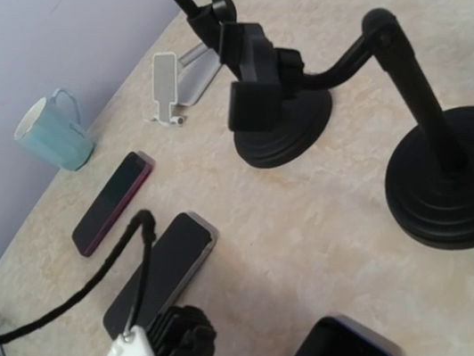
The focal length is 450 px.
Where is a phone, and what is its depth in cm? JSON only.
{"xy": [120, 188], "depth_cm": 57.1}
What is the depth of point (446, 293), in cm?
27.7
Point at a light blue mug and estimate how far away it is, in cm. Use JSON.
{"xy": [60, 140], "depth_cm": 66.2}
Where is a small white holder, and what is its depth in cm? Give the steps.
Position in the image: (198, 66)
Edge pixels: (152, 84), (208, 85)
Apparent size = √((208 − 152)² + (85 − 84)²) = 56 px
Physical size ≈ 7.8 cm
Distance from the camera = focal length × physical size / apparent size = 450 × 7.8 / 56 = 62.7 cm
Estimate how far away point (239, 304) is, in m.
0.37
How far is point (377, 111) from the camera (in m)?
0.40
